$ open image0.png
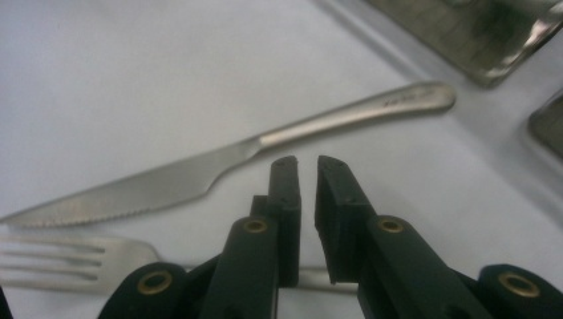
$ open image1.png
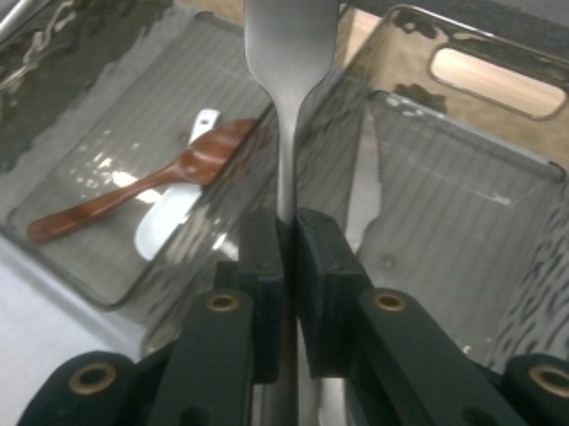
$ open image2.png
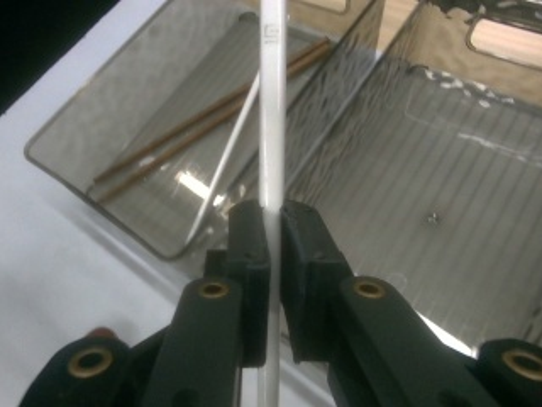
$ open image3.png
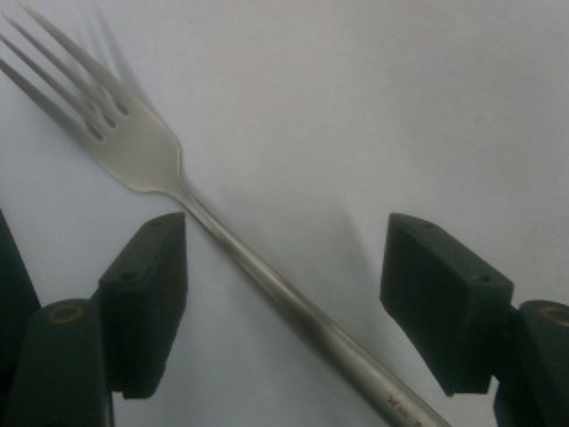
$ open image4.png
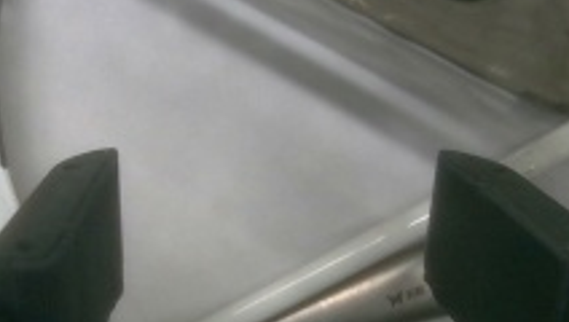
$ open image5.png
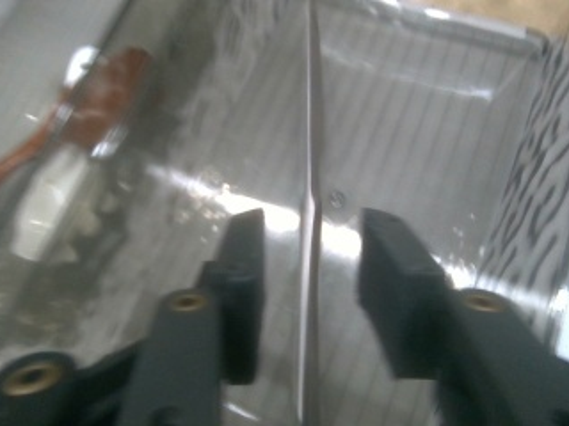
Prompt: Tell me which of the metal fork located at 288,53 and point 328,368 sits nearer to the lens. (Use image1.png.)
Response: point 328,368

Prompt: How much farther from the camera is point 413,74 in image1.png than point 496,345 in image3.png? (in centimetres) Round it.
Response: 22 cm

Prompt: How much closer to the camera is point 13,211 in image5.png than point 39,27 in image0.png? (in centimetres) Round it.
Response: 6 cm

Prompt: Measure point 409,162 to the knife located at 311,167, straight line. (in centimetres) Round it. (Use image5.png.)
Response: 5 cm

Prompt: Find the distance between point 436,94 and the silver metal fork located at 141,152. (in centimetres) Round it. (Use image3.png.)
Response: 10 cm

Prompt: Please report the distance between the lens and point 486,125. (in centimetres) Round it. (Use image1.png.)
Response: 30 cm

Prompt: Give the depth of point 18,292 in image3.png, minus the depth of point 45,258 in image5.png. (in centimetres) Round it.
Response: -3 cm

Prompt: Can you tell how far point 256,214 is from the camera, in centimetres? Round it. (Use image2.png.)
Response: 10 cm

